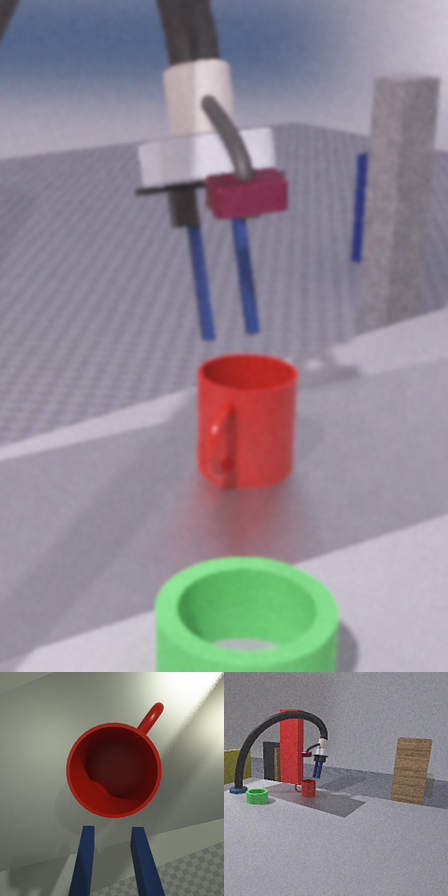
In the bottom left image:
left/right distance from the fingertips to the mug
Answer in centimeters. Use signs: + is left.
Answer: -0.7
In the camera on the hand, the mug is how much up or down from the gripper center line? Answer in centimeters. Use signs: + is down.
Answer: -2.3
remaining end effector advance to the mug? Answer in centimeters.
Answer: 9.5
